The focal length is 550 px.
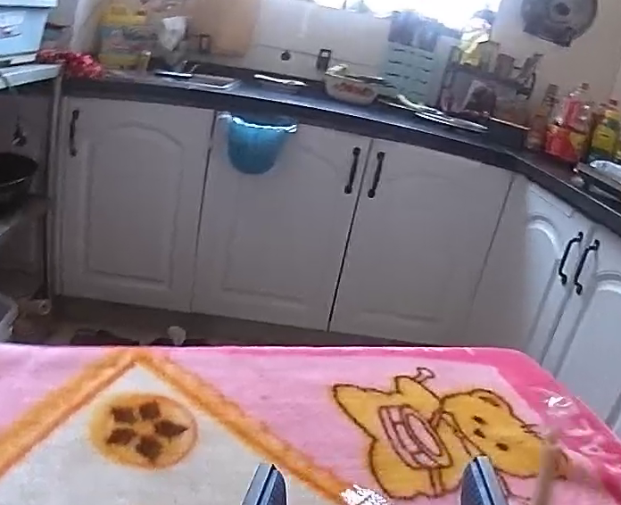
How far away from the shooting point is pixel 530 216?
1358 mm

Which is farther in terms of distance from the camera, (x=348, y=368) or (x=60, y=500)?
(x=348, y=368)

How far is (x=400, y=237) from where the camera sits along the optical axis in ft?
5.008

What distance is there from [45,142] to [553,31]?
5.719 ft

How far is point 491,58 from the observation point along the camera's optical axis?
1808mm

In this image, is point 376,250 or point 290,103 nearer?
point 290,103

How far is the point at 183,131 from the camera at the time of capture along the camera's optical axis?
1393mm

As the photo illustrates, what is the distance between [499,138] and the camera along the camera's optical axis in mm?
1628

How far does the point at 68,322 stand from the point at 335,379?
1.231m

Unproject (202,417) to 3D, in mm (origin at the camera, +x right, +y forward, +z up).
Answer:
(-94, 452, -138)

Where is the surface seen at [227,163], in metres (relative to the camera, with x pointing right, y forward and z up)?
(-0.217, 1.428, 0.236)

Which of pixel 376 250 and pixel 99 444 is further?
pixel 376 250

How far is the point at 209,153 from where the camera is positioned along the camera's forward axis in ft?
4.652

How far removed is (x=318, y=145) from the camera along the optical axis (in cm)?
142.4

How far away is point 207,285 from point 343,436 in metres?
1.149

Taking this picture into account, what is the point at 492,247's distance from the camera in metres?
1.537

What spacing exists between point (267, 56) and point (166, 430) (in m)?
1.677

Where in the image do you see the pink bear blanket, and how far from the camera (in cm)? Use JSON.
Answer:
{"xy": [12, 461], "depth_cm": 35.4}
